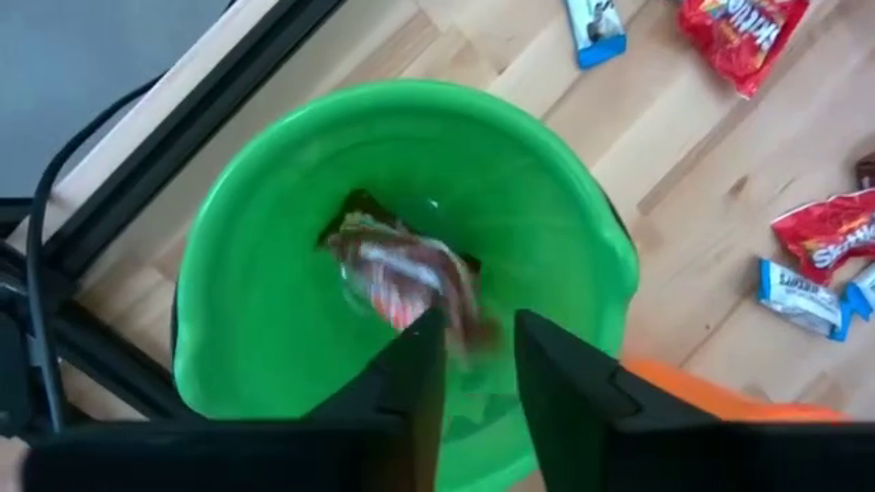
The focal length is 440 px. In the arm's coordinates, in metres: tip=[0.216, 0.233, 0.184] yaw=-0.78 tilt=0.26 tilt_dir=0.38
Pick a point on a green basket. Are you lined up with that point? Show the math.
Green basket: pixel (420, 141)
Where the gripper would land: (427, 249)
Error right in the image ~ -0.010 m
Error up in the image ~ 0.057 m
Image right, in the arm's axes = (cos(yaw), sin(yaw)) = (cos(-0.78), sin(-0.78)) = (0.711, -0.703)
Image up, in the arm's axes = (-sin(yaw), cos(yaw)) = (0.703, 0.711)
Move = error right * image right + error up * image up = -0.010 * (0.711, -0.703) + 0.057 * (0.703, 0.711) = (0.033, 0.048) m
Goal = tip + move = (0.216, 0.233) + (0.033, 0.048) = (0.249, 0.281) m
Length of the move = sqrt(0.033**2 + 0.048**2) = 0.058 m
Lined up (within 0.02 m)? 0.058 >= 0.02, so no
